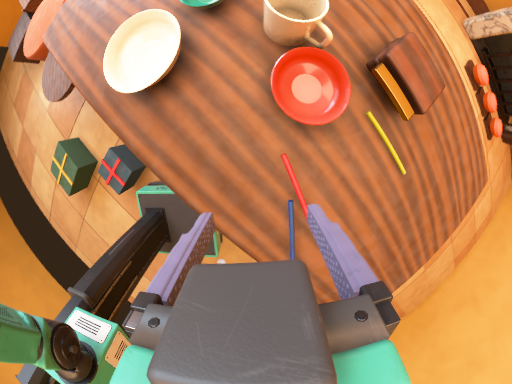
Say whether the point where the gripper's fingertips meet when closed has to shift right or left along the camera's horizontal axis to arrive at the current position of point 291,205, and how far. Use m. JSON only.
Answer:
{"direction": "right", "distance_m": 0.070}

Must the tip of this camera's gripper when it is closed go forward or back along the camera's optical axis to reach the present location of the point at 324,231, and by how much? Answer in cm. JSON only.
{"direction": "back", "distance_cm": 4.9}

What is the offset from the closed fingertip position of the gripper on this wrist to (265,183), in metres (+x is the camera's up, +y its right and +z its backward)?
(0.039, 0.016, -0.231)

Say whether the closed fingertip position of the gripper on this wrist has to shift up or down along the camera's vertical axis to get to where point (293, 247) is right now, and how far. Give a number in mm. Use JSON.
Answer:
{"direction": "down", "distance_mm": 107}

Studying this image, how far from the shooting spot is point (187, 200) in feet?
1.349

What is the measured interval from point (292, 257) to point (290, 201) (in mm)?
146

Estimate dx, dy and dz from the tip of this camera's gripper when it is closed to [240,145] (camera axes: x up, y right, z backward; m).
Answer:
(0.112, -0.034, -0.205)

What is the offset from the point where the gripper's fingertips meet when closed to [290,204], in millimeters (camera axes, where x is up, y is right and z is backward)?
(-4, 68, -234)

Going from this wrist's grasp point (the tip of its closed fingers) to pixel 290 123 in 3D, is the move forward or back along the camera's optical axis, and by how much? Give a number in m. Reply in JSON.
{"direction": "forward", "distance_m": 0.190}

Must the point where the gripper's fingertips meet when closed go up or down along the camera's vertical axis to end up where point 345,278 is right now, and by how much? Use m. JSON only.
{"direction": "down", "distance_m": 0.018}

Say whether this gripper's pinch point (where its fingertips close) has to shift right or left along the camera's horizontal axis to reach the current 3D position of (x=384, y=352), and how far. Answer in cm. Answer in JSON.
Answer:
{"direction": "right", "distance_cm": 3.0}

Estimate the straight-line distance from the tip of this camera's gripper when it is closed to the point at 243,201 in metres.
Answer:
0.246

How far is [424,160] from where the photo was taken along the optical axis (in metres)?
0.374

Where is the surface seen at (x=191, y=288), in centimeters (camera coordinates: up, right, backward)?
(-2.2, -1.5, -4.0)

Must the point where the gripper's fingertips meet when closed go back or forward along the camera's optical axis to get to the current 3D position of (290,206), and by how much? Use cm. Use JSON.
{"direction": "forward", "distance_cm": 23.5}

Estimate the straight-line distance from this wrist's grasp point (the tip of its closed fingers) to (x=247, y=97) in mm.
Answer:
266

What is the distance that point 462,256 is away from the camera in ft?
4.810

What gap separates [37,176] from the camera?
1.116 meters
